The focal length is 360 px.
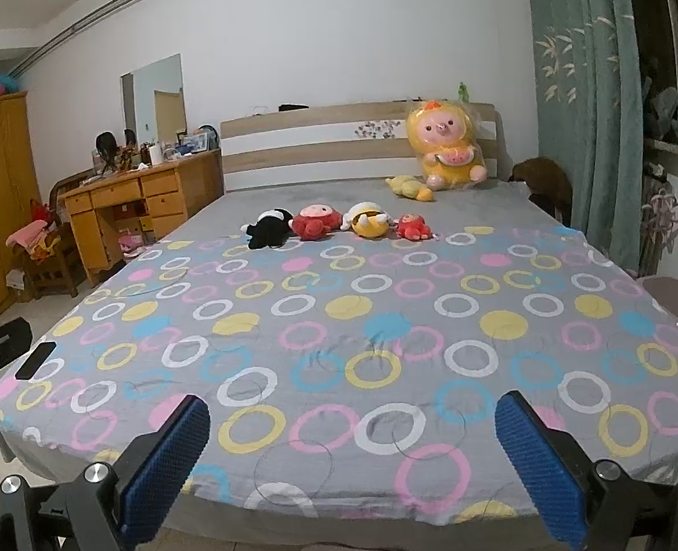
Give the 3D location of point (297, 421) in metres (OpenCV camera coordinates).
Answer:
(-0.066, 0.224, 0.519)

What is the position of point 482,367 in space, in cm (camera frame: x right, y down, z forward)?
(25.6, 16.2, 58.9)

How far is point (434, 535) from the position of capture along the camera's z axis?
39.8 cm

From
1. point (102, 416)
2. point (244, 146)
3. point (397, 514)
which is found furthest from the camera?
point (244, 146)

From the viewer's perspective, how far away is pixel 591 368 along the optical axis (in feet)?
1.726

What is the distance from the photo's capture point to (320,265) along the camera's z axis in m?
1.075

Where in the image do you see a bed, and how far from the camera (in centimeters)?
(356,332), 73.0 centimeters

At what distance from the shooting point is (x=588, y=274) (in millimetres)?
840

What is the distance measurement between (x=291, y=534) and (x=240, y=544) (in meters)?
0.386

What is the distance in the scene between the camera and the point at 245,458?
453 millimetres

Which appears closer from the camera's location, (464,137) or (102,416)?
(102,416)

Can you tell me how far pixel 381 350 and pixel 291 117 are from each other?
186.8 cm

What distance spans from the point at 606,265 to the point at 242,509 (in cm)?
111.6

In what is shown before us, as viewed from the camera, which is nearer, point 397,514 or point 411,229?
point 397,514

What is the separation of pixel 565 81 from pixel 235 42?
2052mm

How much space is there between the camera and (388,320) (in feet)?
2.496

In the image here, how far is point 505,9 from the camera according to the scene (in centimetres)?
160.0

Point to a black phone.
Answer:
(35, 360)

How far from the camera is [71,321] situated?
890 millimetres
